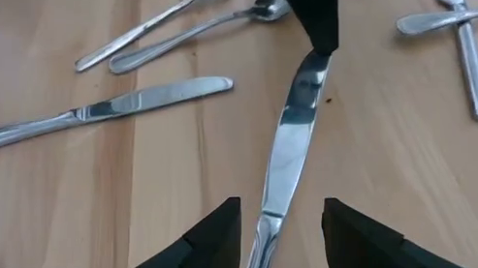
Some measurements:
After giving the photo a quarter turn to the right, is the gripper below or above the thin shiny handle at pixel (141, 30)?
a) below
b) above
a) below
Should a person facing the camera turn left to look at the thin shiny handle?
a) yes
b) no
b) no
